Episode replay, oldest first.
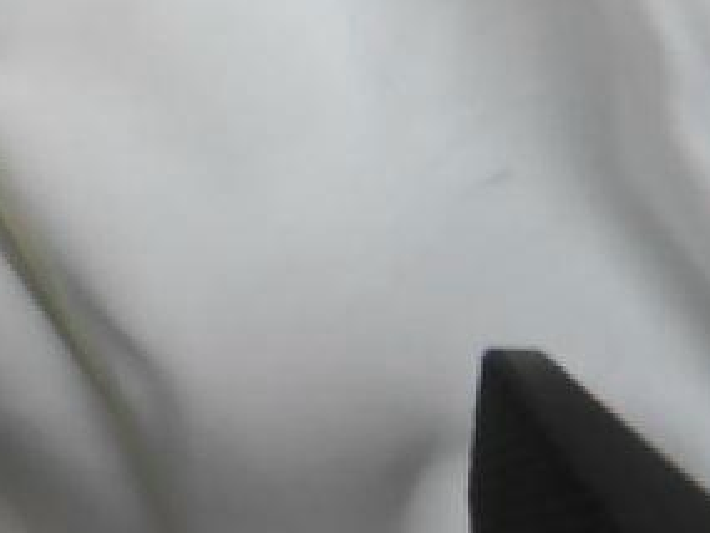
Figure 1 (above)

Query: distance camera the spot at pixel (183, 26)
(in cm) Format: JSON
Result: {"estimate_cm": 14.0}
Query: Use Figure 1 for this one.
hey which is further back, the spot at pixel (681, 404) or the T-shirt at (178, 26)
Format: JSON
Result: {"estimate": "spot at pixel (681, 404)"}
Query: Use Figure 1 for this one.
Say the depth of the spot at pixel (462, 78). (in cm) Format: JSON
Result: {"estimate_cm": 15.3}
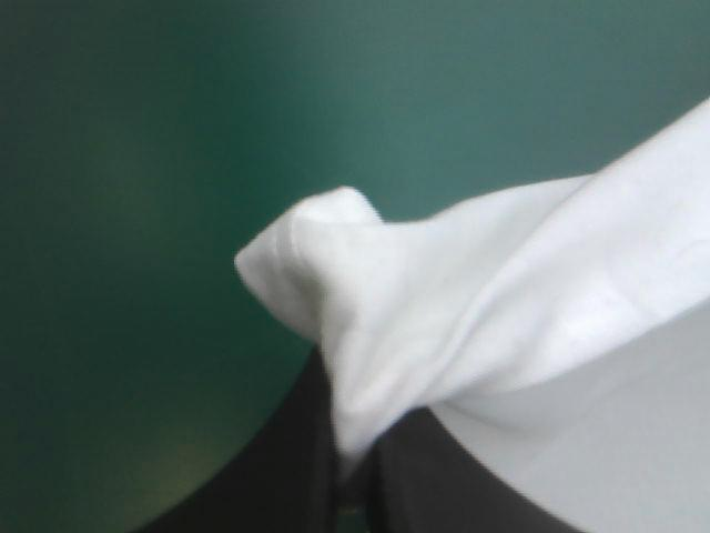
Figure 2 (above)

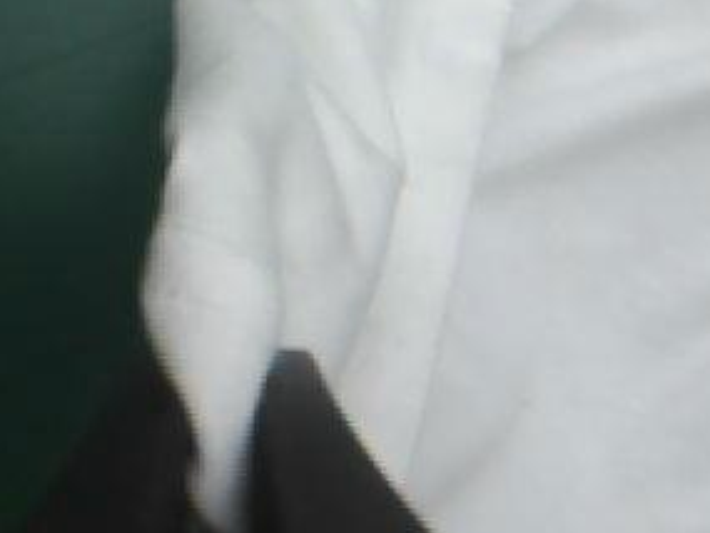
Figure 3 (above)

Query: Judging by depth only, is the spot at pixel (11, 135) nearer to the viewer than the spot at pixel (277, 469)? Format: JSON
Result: {"estimate": false}
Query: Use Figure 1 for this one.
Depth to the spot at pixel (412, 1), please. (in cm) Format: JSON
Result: {"estimate_cm": 15.1}
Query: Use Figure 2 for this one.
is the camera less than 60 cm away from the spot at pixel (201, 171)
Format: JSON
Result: {"estimate": true}
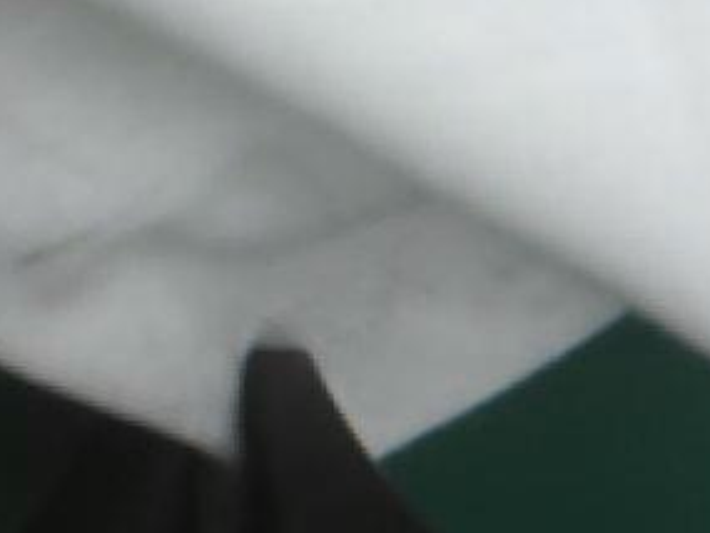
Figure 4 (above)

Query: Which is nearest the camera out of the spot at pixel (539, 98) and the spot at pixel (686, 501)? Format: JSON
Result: {"estimate": "spot at pixel (539, 98)"}
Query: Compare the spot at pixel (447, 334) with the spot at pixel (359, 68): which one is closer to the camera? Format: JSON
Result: {"estimate": "spot at pixel (359, 68)"}
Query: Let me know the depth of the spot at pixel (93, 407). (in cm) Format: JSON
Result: {"estimate_cm": 10.9}
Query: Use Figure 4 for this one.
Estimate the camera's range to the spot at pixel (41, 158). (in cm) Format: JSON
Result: {"estimate_cm": 9.4}
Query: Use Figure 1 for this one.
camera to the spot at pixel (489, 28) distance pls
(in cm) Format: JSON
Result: {"estimate_cm": 15.3}
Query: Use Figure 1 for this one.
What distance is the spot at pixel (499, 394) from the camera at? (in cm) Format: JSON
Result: {"estimate_cm": 11.3}
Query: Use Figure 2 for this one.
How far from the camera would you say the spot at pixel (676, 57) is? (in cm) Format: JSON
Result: {"estimate_cm": 37.4}
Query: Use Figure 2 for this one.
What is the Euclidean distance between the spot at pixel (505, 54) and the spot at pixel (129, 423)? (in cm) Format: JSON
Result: {"estimate_cm": 34.8}
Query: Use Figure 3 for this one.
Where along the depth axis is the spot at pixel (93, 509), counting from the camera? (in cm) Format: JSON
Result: {"estimate_cm": 8.8}
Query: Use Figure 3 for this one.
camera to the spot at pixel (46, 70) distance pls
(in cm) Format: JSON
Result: {"estimate_cm": 28.2}
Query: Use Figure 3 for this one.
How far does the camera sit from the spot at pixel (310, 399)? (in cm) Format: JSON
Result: {"estimate_cm": 10.6}
